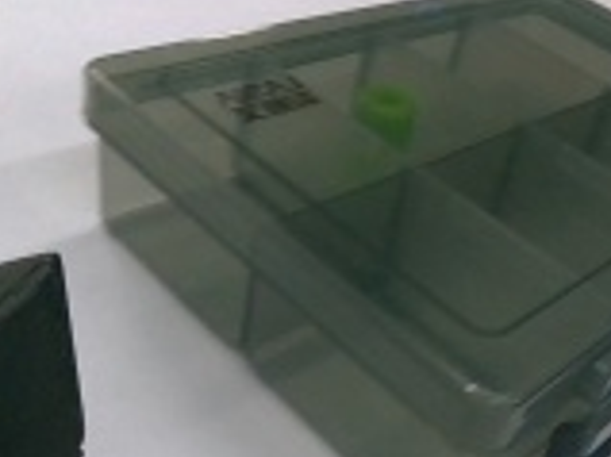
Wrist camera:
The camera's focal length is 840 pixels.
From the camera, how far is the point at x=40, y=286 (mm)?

It's roughly 86mm from the lens.

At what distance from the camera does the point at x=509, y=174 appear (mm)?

Approximately 233mm.

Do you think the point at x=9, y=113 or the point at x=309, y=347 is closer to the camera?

The point at x=309, y=347 is closer.

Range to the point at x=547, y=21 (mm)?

Maybe 310mm.

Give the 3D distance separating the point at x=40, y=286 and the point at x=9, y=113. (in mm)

Estimated: 200mm.

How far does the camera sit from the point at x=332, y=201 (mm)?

The camera is 183mm from the point at x=332, y=201.

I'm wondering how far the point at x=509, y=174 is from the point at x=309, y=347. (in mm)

About 89mm apart.

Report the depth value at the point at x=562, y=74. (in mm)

Depth: 267mm.

